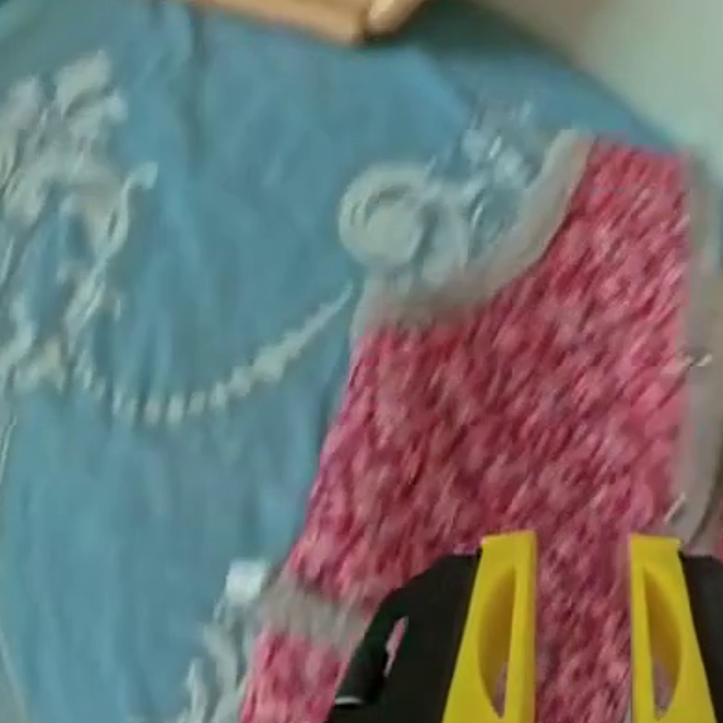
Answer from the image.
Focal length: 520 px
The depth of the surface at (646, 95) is 0.62 meters.
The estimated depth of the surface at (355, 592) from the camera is 0.34 meters.
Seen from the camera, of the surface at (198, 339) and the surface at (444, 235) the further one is the surface at (444, 235).
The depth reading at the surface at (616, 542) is 0.37 meters.
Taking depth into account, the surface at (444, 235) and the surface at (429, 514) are 0.25 meters apart.
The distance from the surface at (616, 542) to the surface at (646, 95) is 0.60 meters.
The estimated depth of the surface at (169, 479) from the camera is 0.36 meters.
